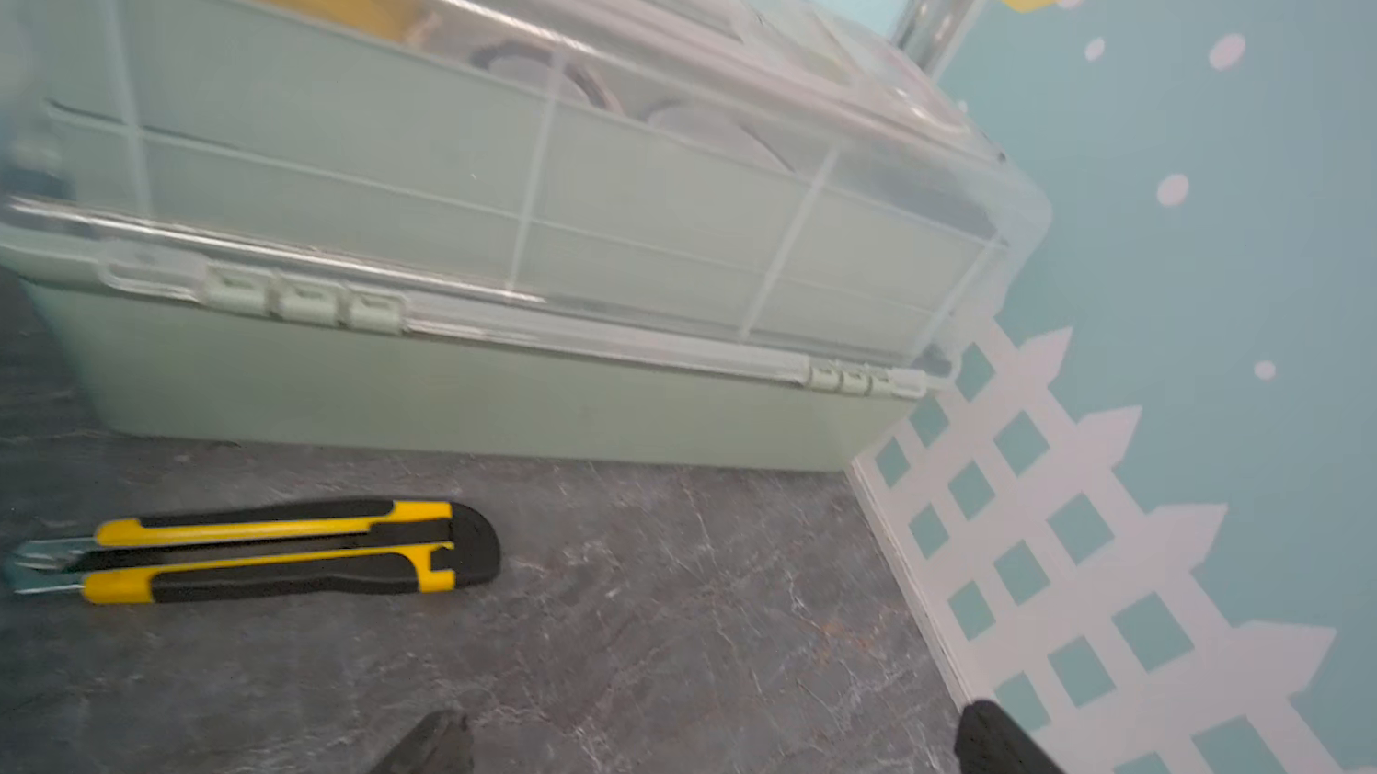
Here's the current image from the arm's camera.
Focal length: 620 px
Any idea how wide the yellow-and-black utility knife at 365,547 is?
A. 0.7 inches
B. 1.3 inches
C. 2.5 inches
B
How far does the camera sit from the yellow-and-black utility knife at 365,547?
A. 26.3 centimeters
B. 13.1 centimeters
A
